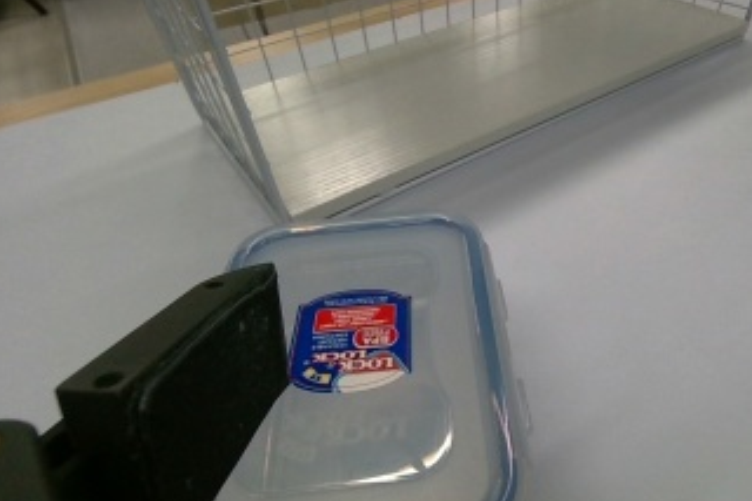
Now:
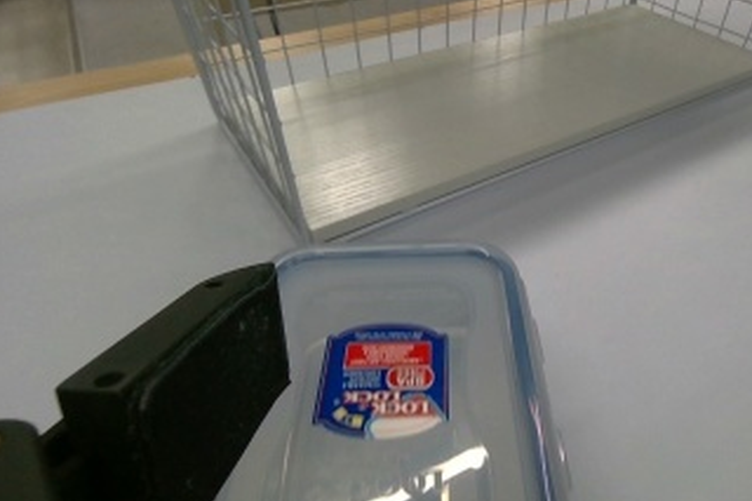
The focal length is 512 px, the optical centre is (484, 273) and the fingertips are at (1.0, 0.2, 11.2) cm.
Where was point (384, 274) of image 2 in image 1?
[353, 245]
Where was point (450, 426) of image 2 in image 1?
[412, 378]
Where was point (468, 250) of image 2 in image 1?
[433, 219]
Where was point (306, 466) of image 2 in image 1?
[278, 421]
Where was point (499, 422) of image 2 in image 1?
[460, 373]
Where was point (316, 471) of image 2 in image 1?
[286, 424]
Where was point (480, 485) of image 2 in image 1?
[440, 429]
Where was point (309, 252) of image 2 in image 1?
[282, 231]
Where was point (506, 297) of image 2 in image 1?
[469, 260]
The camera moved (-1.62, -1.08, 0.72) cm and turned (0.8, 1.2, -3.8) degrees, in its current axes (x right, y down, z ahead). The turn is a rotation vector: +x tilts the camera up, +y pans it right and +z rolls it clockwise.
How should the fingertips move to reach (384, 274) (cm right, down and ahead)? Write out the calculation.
Same point in image 1: (353, 245)
Lens distortion: small
With the camera's turn undone = (353, 245) rotated by (-0.8, -1.2, 3.8) degrees = (344, 243)
Parallax in x = 344 − 384 = -40 px
Pixels from centre = 344 − 484 = -140 px
Depth = (focal length × move right − pixels from centre × move ahead) ÷ parallax = (512 × (-1.62) − (-140) × 0.72) ÷ (-40) = (-829.44 − (-100.8)) ÷ (-40) = -728.64 ÷ (-40) = 18.2 cm
Right of the camera = (x − centre x) × depth ÷ focal length = (384 − 484) × 18.2 ÷ 512 = -3.6 cm
Down from the camera = (y − centre y) × depth ÷ focal length = (274 − 273) × 18.2 ÷ 512 = 0.0 cm
From the fingertips = (right, down, depth) − fingertips = (-3.6, 0.0, 18.2) − (1.0, 0.2, 11.2) = (-4.6, -0.2, 7.0) cm
Between the fingers? no
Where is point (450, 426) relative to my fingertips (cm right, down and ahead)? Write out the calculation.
Same point in image 1: (412, 378)
Lens distortion: small
With the camera's turn undone = (412, 378) rotated by (-0.8, -1.2, 3.8) degrees = (394, 380)
Parallax in x = 394 − 450 = -56 px
Pixels from centre = 394 − 484 = -90 px
Depth = (focal length × move right − pixels from centre × move ahead) ÷ parallax = (512 × (-1.62) − (-90) × 0.72) ÷ (-56) = (-829.44 − (-64.8)) ÷ (-56) = -764.64 ÷ (-56) = 13.7 cm
Right of the camera = (x − centre x) × depth ÷ focal length = (450 − 484) × 13.7 ÷ 512 = -0.9 cm
Down from the camera = (y − centre y) × depth ÷ focal length = (426 − 273) × 13.7 ÷ 512 = 4.1 cm
From the fingertips = (right, down, depth) − fingertips = (-0.9, 4.1, 13.7) − (1.0, 0.2, 11.2) = (-1.9, 3.9, 2.5) cm
Between the fingers? no
